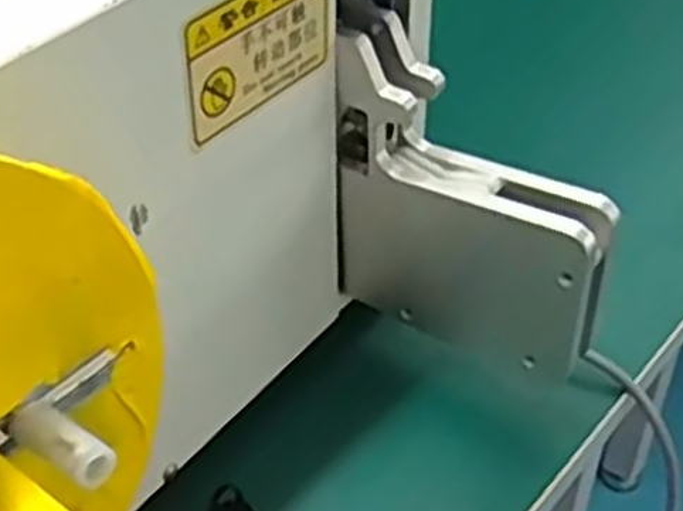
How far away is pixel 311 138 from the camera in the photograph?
0.451m

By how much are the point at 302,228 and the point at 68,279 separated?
0.694 ft

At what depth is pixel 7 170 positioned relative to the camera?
245mm

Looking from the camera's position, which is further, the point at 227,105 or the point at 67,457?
the point at 227,105

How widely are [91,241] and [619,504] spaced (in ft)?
3.355

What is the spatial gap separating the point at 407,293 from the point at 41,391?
237 mm

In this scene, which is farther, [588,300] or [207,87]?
[588,300]

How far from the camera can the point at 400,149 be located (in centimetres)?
46.3

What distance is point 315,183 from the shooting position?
46.7cm

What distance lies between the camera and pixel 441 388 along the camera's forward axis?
1.759ft

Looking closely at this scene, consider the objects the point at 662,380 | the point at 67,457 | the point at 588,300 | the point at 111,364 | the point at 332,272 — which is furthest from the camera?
the point at 662,380

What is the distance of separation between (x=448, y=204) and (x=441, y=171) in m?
0.020

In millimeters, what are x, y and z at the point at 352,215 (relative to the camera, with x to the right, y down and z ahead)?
(5, -18, 480)

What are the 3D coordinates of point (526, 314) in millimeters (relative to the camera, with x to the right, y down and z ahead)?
(80, 26, 454)

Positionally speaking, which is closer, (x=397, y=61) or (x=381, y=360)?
(x=397, y=61)

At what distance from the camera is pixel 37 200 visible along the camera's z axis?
0.256 metres

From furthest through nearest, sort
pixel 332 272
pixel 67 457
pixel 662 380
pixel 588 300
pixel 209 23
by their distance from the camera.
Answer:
pixel 662 380 → pixel 332 272 → pixel 588 300 → pixel 209 23 → pixel 67 457

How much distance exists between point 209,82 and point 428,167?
0.400ft

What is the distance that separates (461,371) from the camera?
52.4 cm

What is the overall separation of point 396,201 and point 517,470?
17.3 cm

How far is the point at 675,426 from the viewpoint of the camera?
58.64 inches

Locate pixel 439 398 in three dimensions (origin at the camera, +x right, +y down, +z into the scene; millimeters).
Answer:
(51, 74, 541)

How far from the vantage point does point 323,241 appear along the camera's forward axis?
0.489 m
